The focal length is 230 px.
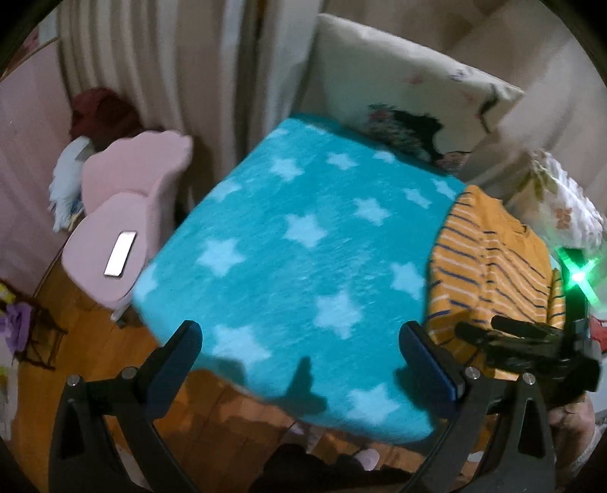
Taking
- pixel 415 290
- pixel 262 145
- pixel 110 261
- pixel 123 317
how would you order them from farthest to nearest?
1. pixel 123 317
2. pixel 110 261
3. pixel 262 145
4. pixel 415 290

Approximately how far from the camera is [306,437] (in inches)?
28.52

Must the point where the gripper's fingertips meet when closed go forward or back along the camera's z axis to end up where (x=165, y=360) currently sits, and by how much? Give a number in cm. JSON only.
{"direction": "back", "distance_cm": 5.7}

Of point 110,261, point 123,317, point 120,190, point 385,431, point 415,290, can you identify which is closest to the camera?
point 385,431

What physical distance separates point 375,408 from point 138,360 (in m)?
1.06

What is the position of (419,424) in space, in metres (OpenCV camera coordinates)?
(0.137, 0.197, 0.190)

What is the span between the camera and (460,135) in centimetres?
32.7

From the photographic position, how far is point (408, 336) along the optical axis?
0.10m

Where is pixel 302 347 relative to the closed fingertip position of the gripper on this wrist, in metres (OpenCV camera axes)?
(0.002, 0.062, 0.097)

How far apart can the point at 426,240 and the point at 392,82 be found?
0.27m

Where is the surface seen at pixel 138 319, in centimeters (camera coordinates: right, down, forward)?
(-77.6, 31.5, 88.4)

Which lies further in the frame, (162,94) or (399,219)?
(162,94)

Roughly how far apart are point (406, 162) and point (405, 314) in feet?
1.07

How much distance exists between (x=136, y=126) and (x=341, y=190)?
95.6 centimetres

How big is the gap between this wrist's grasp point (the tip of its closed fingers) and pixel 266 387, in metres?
0.13

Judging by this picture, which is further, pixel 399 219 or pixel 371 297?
pixel 399 219

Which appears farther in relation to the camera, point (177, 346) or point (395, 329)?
point (395, 329)

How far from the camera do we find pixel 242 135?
1.873ft

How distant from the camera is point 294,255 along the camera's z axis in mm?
282

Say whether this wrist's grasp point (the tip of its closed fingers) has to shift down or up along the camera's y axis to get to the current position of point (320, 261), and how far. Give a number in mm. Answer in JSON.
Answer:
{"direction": "up", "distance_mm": 26}

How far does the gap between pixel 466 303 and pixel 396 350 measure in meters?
0.13

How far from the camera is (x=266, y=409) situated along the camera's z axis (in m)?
0.78

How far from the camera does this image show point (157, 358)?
7.3 centimetres

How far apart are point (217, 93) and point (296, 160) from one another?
427 millimetres

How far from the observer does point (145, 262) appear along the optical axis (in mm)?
572

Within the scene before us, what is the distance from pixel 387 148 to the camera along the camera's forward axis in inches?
17.03

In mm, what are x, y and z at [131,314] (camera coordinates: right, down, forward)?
(-821, 294, 889)
